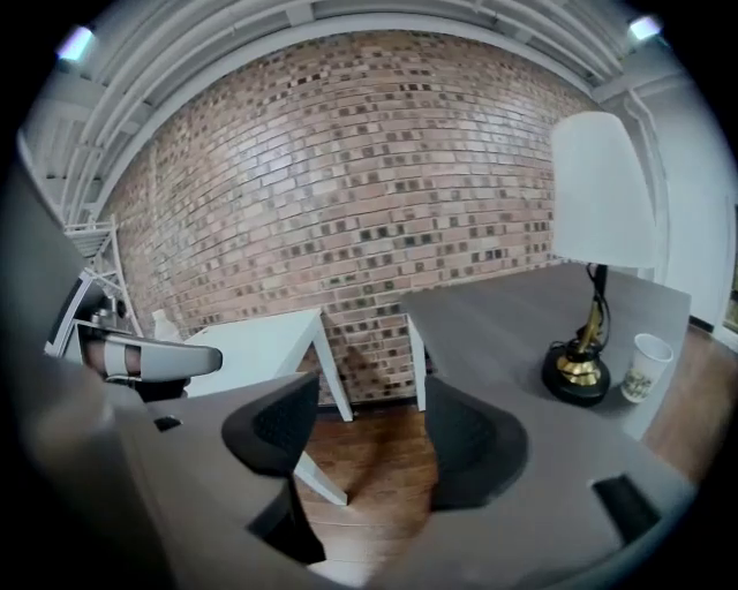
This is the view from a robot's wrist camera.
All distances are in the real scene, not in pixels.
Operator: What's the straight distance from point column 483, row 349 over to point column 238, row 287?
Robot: ~1.082 meters
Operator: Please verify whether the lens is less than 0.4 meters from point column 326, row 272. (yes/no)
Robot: no
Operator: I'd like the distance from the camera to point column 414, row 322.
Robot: ~0.529 meters
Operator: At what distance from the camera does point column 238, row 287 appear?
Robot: ~0.799 meters
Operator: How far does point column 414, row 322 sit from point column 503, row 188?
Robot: ~0.821 meters
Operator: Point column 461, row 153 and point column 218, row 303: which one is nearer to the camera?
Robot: point column 461, row 153
